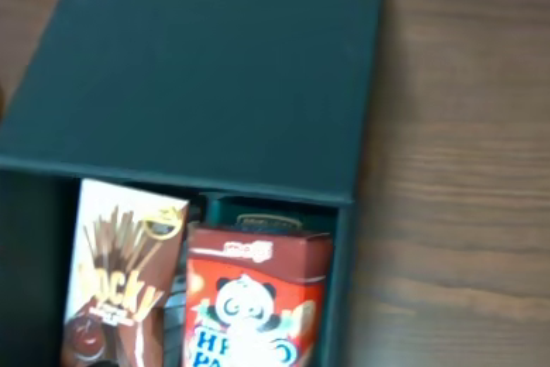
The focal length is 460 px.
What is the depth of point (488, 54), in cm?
29.1
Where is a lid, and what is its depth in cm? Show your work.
Pixel: (195, 88)
Endpoints: (36, 53), (367, 90)
Apparent size = √((367 − 36)² + (90 − 53)²) = 333 px
True size ≈ 19.7 cm
Distance = focal length × true size / apparent size = 460 × 19.7 / 333 = 27.2 cm
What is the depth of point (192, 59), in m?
0.262
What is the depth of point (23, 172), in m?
0.262
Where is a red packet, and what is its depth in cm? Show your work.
Pixel: (254, 271)
Endpoints: (185, 354), (307, 361)
Apparent size = √((307 − 185)² + (361 − 354)²) = 122 px
True size ≈ 6.6 cm
Distance = focal length × true size / apparent size = 460 × 6.6 / 122 = 24.9 cm
